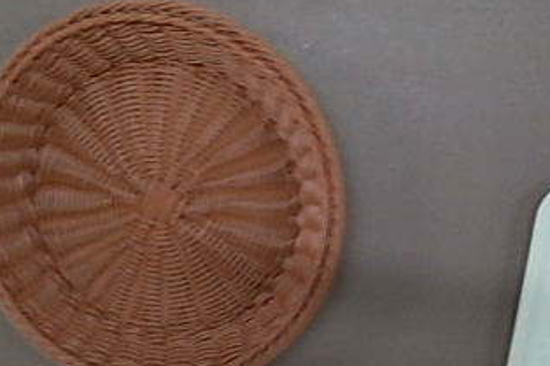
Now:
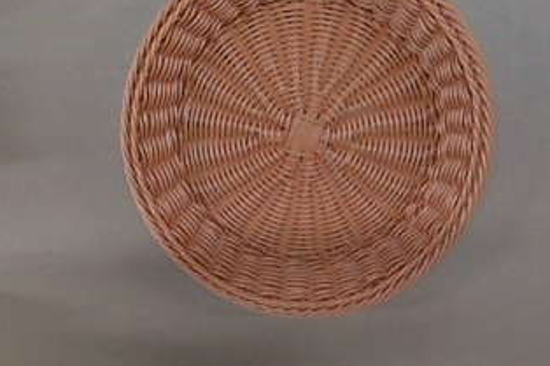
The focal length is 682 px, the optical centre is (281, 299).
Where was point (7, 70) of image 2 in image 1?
out of view
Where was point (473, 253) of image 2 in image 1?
[325, 355]
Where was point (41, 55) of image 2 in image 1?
out of view
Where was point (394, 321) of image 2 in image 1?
out of view
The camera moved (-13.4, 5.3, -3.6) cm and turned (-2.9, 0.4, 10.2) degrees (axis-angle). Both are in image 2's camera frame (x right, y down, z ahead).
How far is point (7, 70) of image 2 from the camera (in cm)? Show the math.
In image 1: out of view, so can't triangulate
Depth: about 58.7 cm
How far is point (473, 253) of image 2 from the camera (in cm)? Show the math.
In image 1: (325, 355)
Lens distortion: small
Without the rotation = (325, 355) rotated by (2.9, -0.4, -10.2) degrees = (326, 312)
Shift in x = 326 - 473 = -147 px
Pixels from centre = 326 - 281 = 45 px
Depth = (focal length * move right - pixels from centre * move ahead) / shift = (682 * (-13.4) - 45 * (-3.6)) / (-147) = (-9138.8 - (-162)) / (-147) = -8976.8 / (-147) = 61.1 cm
